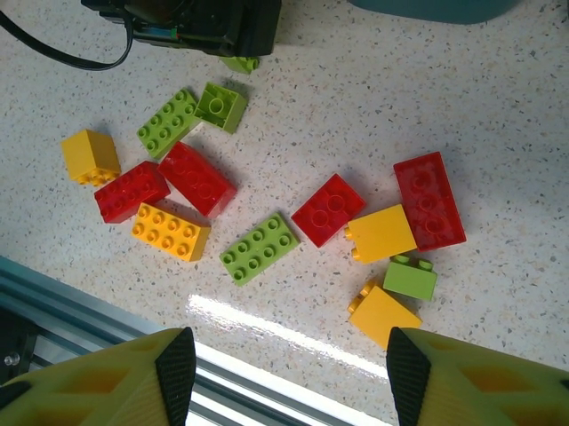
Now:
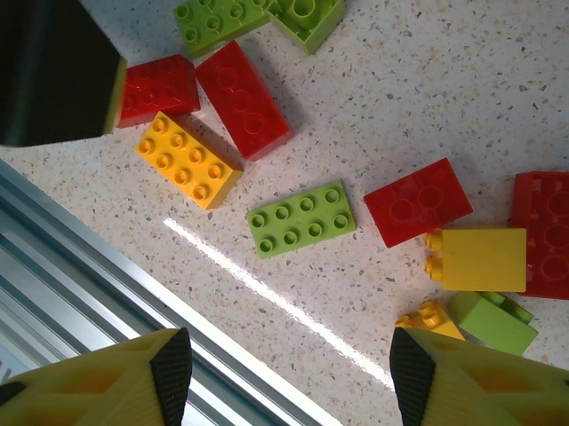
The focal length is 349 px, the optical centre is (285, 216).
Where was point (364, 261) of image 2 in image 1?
[313, 265]
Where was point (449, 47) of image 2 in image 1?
[321, 100]
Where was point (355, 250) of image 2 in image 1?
[305, 259]
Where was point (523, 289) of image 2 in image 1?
[415, 246]
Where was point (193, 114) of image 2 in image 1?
[166, 197]
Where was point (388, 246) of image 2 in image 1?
[318, 246]
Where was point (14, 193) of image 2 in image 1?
[53, 296]
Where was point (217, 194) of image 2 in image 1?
[194, 248]
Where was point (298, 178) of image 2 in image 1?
[249, 220]
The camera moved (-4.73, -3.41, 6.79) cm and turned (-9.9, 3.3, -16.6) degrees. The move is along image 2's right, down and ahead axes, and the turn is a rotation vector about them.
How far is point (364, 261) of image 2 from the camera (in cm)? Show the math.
Match in image 1: (313, 265)
Lens distortion: small
Without the rotation = (313, 265) rotated by (9.9, -3.3, 16.6) degrees = (287, 208)
Parallax in x = 287 - 364 = -77 px
Pixels from centre = 287 - 285 = 2 px
Depth = (focal length × move right - pixels from centre × move ahead) / parallax = (349 × (-4.73) - 2 × 6.79) / (-77) = (-1650.77 - 13.58) / (-77) = -1664.35 / (-77) = 21.6 cm
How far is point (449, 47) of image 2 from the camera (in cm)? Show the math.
Match in image 1: (321, 100)
Lens distortion: small
Without the rotation = (321, 100) rotated by (9.9, -3.3, 16.6) degrees = (346, 44)
Parallax in x = 346 - 449 = -103 px
Pixels from centre = 346 - 285 = 61 px
Depth = (focal length × move right - pixels from centre × move ahead) / parallax = (349 × (-4.73) - 61 × 6.79) / (-103) = (-1650.77 - 414.19) / (-103) = -2064.96 / (-103) = 20.0 cm
